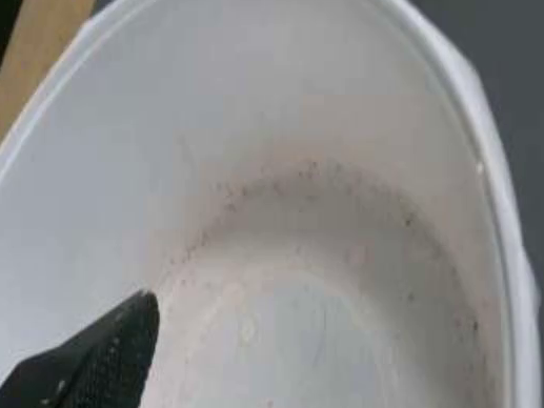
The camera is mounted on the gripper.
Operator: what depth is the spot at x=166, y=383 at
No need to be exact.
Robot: 252 mm.
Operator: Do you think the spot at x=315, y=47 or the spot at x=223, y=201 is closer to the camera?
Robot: The spot at x=315, y=47.
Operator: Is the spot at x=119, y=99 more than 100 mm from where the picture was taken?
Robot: Yes.
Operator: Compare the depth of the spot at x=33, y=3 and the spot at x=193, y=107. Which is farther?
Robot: The spot at x=33, y=3.
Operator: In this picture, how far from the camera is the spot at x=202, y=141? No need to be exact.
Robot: 235 mm.
